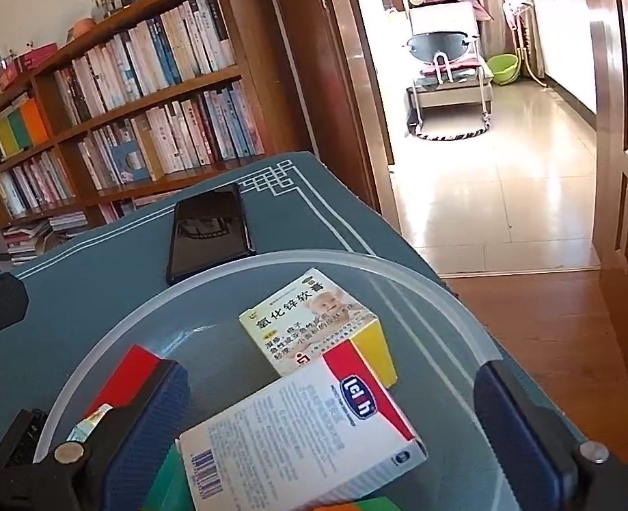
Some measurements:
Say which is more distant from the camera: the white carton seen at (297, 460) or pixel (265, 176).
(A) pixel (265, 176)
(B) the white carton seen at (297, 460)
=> (A)
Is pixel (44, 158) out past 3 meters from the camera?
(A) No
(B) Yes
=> (A)
